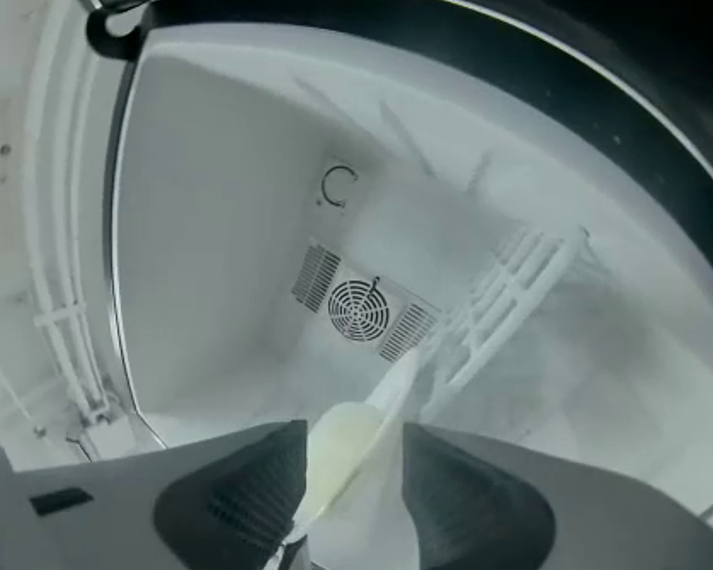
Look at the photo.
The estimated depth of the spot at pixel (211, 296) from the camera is 9.9 in.
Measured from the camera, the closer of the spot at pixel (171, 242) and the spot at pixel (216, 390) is the spot at pixel (171, 242).
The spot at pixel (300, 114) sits 8.2 in from the camera.
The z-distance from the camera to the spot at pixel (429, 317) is 11.1 in.
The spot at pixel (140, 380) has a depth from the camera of 8.2 in.
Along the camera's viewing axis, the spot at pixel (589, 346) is 8.3 in out.
